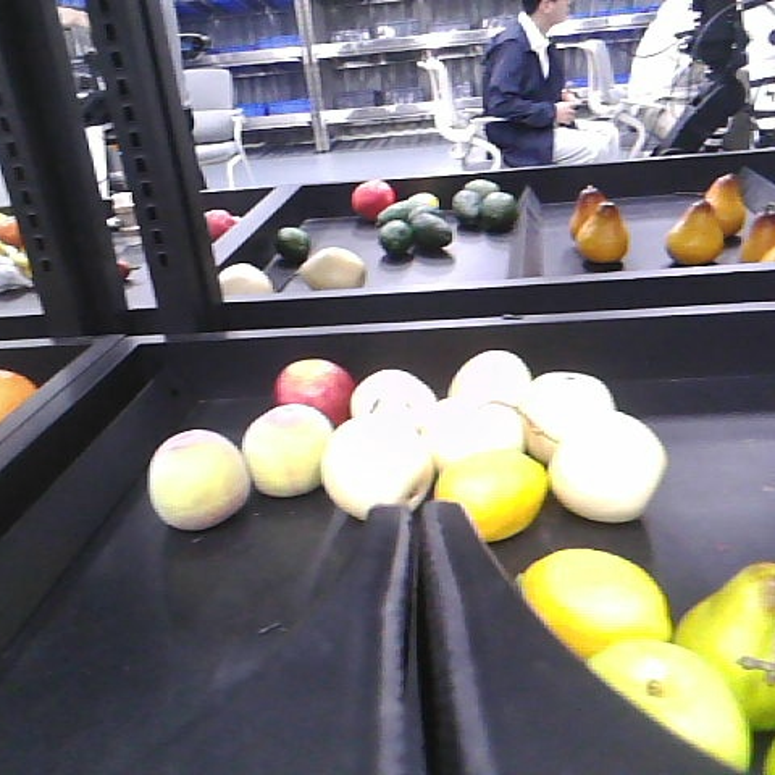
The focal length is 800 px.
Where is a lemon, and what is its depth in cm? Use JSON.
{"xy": [501, 485], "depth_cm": 56.9}
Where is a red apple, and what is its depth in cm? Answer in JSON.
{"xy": [318, 383], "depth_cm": 73.6}
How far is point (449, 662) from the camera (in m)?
0.08
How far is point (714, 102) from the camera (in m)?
2.35
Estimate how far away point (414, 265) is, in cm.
125.6
